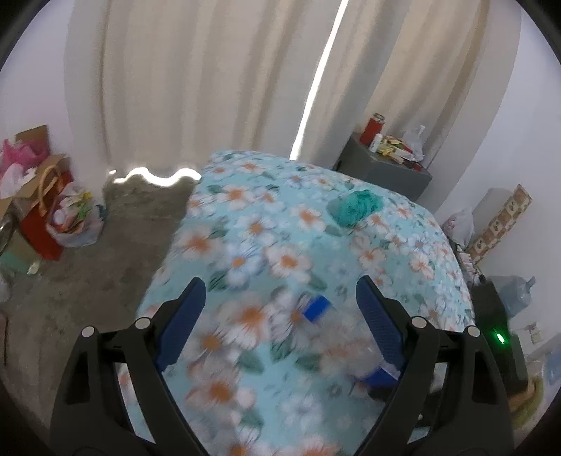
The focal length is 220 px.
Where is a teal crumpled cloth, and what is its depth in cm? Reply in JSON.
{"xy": [356, 207], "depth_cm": 36.5}
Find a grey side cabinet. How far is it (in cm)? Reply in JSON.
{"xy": [382, 168], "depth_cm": 98.1}
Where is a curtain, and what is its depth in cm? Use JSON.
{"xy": [196, 84], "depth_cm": 85.0}
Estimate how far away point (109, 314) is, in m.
0.55
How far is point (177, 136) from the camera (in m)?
1.03
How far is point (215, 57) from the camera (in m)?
0.77
